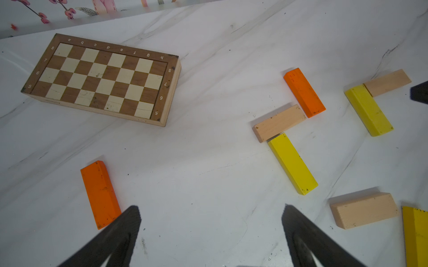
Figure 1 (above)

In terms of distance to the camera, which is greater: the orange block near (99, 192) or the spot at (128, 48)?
The spot at (128, 48)

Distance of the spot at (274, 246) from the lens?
8.6 inches

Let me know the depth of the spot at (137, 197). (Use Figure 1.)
9.2 inches

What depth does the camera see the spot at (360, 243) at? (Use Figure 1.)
8.7 inches

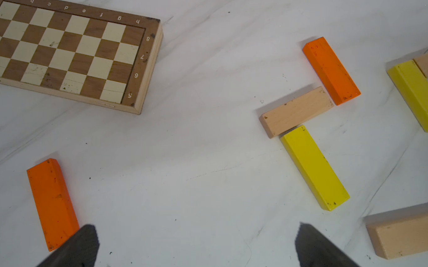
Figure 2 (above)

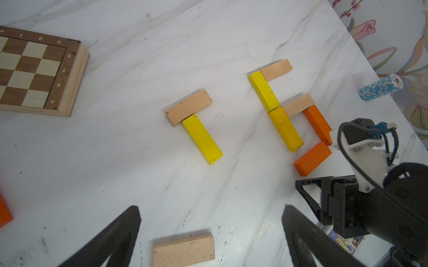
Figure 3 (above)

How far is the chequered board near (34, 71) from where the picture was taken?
8.9 inches

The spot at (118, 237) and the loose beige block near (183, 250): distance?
7.3 inches

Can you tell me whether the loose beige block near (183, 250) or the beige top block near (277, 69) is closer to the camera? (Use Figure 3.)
The loose beige block

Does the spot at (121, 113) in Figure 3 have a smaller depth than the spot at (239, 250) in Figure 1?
No

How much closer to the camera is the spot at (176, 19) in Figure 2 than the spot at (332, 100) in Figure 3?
3.2 inches

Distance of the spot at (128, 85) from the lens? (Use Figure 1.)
10.0 inches

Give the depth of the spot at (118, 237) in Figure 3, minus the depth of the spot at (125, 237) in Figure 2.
-6.3 inches

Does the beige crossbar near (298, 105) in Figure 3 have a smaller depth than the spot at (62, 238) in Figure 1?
No

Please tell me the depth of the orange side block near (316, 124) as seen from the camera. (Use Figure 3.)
13.2 inches

